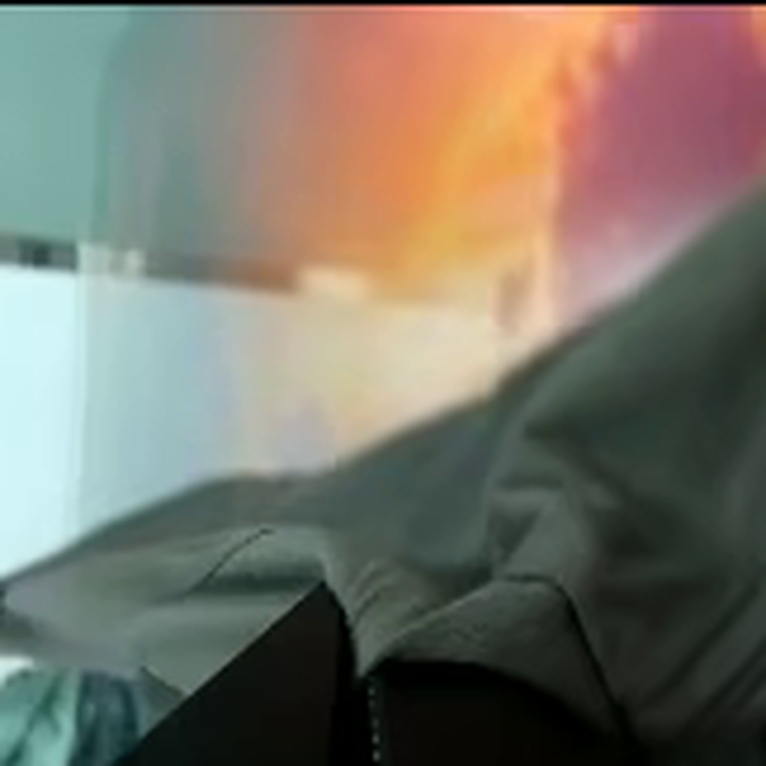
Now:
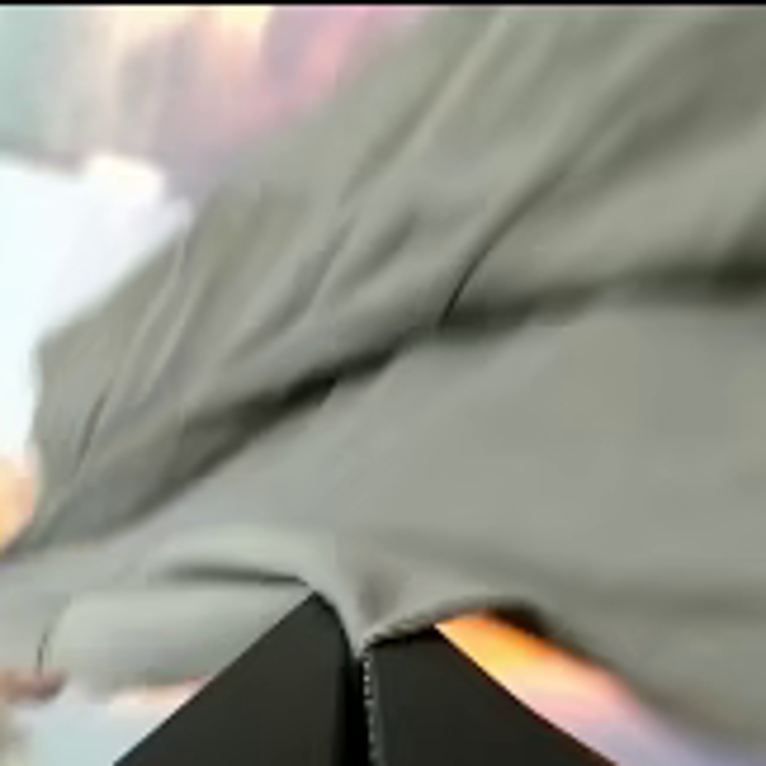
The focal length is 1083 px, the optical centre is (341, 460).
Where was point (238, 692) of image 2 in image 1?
on the gripper
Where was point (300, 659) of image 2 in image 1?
on the gripper
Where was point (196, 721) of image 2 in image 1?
on the gripper
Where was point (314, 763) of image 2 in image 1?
on the gripper
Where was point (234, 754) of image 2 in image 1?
on the gripper
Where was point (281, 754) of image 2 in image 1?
on the gripper
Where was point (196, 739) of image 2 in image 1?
on the gripper
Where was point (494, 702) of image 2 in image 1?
on the gripper
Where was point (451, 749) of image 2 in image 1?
on the gripper
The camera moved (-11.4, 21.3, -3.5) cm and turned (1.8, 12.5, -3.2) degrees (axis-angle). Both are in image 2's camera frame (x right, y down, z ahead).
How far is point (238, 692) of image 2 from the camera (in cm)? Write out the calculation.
In image 1: it moves with the camera, so can't triangulate
Estimated depth ≈ 12.2 cm
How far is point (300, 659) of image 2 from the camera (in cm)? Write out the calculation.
In image 1: it moves with the camera, so can't triangulate
Estimated depth ≈ 13.2 cm
